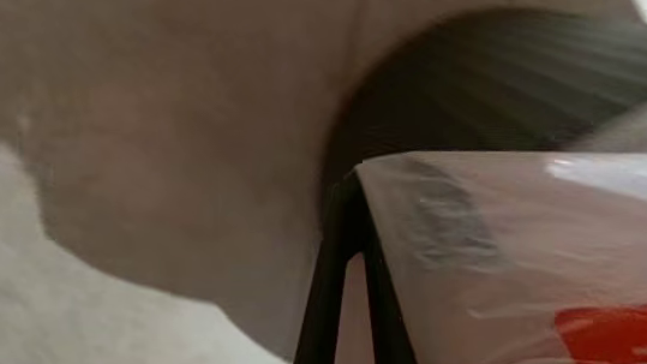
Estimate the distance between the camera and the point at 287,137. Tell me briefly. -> About 0.419 meters.
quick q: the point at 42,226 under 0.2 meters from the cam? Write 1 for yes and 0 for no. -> 0
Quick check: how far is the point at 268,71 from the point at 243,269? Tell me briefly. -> Somewhere around 0.112 meters.
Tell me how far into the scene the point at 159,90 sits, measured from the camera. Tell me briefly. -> I'd say 0.399 meters.
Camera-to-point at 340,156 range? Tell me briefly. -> Roughly 0.430 meters from the viewpoint.
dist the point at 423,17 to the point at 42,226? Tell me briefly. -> Around 0.227 meters.
